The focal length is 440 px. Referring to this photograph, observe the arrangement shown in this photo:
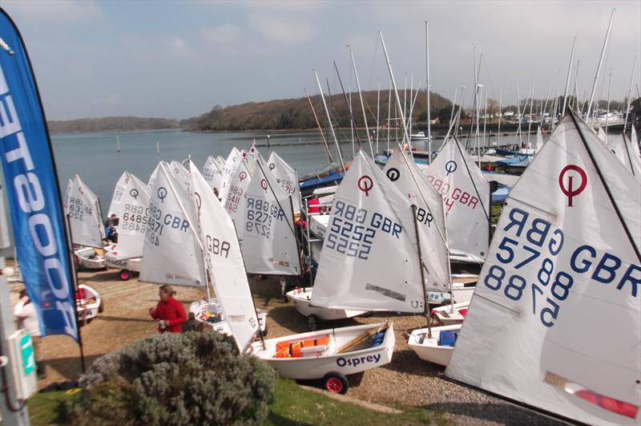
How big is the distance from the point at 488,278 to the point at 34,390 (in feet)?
15.3

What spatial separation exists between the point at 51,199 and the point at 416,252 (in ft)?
21.5

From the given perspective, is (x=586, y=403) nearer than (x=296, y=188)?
Yes

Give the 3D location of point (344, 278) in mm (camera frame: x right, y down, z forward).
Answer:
(526, 1415, 9523)

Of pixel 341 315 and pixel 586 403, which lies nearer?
pixel 586 403

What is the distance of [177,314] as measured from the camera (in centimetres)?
858

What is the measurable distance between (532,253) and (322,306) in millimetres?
5789

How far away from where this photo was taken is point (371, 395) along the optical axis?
27.5 ft

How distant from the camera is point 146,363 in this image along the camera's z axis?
236 inches

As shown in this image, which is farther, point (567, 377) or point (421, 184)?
point (421, 184)

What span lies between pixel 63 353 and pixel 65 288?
6497mm

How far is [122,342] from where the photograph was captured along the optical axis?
1059cm

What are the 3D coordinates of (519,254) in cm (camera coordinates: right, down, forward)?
(223, 47, 495)

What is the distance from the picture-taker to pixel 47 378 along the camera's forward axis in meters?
8.84

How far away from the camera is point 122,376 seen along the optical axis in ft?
19.0

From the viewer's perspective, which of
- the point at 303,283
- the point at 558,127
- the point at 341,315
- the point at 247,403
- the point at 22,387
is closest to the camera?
the point at 22,387

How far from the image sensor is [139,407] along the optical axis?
529 cm

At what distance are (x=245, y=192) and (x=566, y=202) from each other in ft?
35.9

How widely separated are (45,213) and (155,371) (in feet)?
7.80

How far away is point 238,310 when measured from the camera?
806 centimetres

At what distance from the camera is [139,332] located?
11172mm

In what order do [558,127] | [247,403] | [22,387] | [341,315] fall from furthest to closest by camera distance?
[341,315] > [247,403] > [558,127] > [22,387]

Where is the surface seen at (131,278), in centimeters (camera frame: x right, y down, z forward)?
(-704, 244, 1642)
